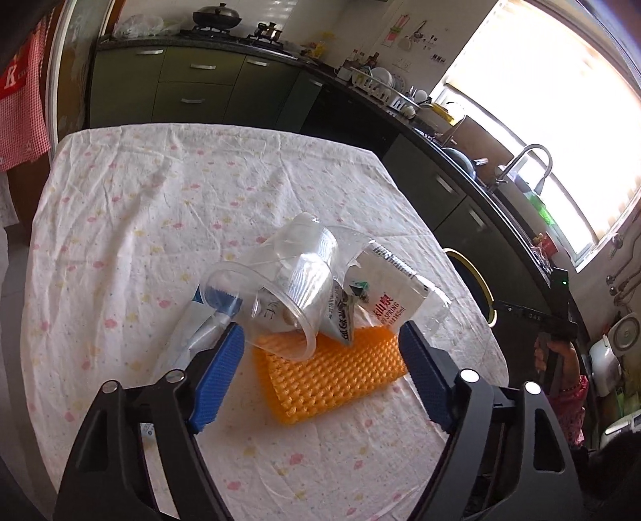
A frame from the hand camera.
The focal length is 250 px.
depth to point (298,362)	16.0 cm
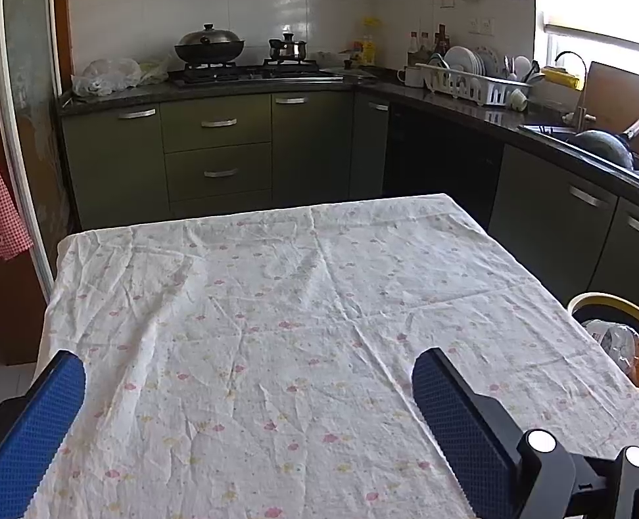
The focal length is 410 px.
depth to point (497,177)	112.8 cm
